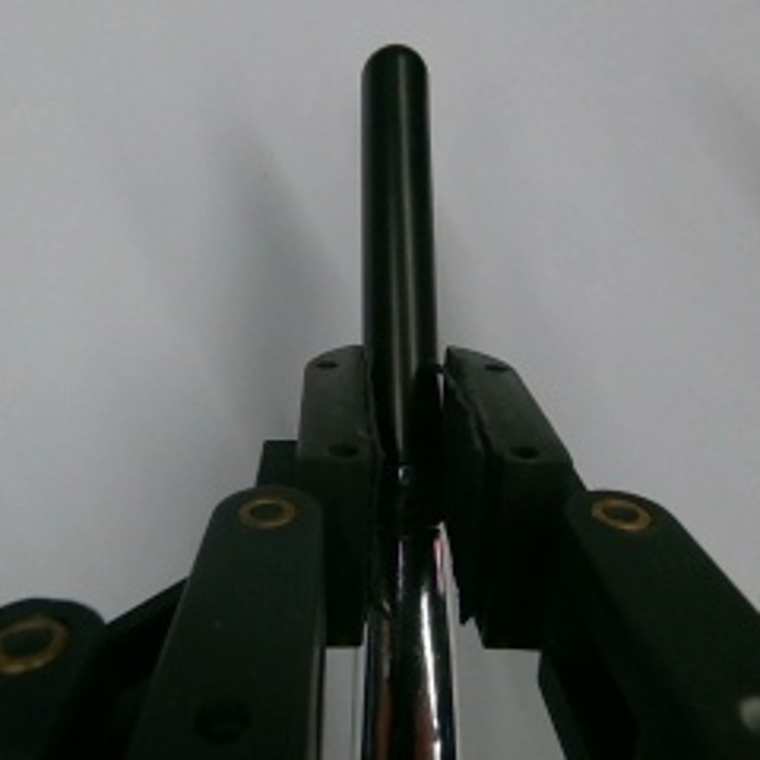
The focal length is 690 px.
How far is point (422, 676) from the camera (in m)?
0.08
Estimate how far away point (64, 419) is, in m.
0.13
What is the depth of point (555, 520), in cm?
7.2
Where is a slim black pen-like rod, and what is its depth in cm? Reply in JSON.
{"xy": [397, 194], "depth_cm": 9.5}
